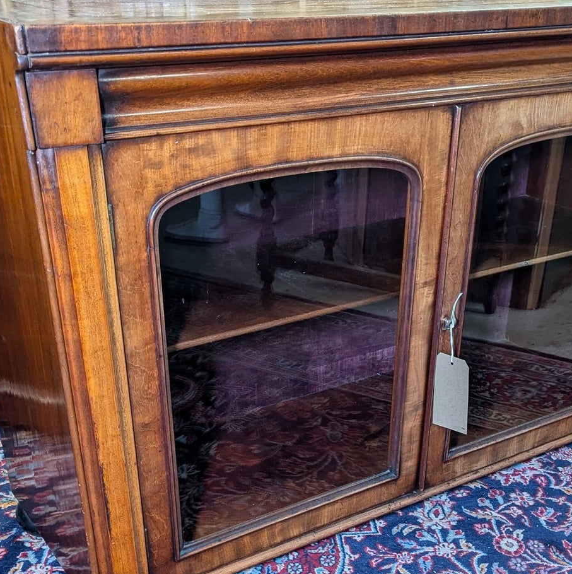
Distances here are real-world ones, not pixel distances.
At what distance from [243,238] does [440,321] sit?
0.35 metres

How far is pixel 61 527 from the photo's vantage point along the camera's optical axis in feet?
3.71

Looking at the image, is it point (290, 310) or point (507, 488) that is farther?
point (507, 488)

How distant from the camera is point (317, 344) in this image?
1253 millimetres

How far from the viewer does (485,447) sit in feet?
4.38

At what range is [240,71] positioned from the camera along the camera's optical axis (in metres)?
0.86

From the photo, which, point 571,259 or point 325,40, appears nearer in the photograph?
point 325,40

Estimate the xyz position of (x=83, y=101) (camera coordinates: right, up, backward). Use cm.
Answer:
(-22, 20, -78)

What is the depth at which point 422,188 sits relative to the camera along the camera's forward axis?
106 centimetres

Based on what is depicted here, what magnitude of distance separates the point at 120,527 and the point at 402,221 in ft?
1.95

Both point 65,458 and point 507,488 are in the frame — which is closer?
point 65,458

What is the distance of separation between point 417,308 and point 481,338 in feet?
0.79

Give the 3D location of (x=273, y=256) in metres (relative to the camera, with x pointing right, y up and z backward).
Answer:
(-0.02, 0.05, -1.13)

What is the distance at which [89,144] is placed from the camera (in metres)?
0.80

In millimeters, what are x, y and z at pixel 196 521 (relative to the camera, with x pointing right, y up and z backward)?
(-140, -369, -1138)

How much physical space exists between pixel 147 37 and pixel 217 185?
0.21m

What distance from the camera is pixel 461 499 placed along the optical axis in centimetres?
142

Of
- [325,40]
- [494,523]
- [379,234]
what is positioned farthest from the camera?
[494,523]

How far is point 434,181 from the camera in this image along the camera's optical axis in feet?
3.48

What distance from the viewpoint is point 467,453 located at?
1.32m

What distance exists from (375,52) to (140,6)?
1.04ft

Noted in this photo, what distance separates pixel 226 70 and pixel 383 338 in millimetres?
526

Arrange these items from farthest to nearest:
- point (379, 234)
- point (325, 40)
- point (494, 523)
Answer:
point (494, 523), point (379, 234), point (325, 40)
